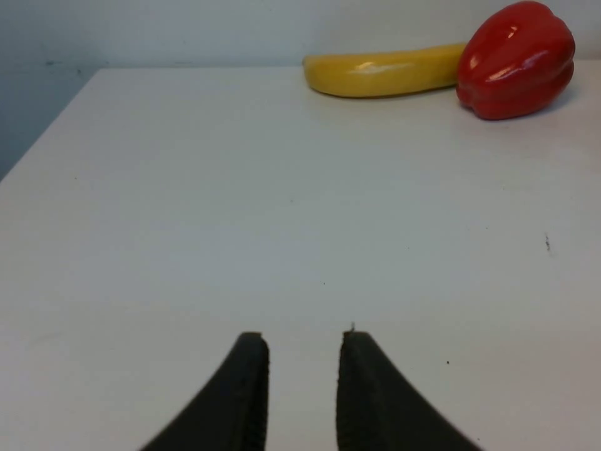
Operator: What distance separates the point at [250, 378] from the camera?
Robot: The point at [250, 378] sits about 9.4 cm away.
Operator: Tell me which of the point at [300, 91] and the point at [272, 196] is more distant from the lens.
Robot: My answer is the point at [300, 91].
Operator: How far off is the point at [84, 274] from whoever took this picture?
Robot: Roughly 34.5 cm.
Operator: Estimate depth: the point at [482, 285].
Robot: Approximately 32.1 cm.
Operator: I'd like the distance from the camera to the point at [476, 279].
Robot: That's 32.5 cm.
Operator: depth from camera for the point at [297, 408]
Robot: Looks like 26.5 cm.
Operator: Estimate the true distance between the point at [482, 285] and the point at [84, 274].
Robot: Best guess: 23.7 cm.
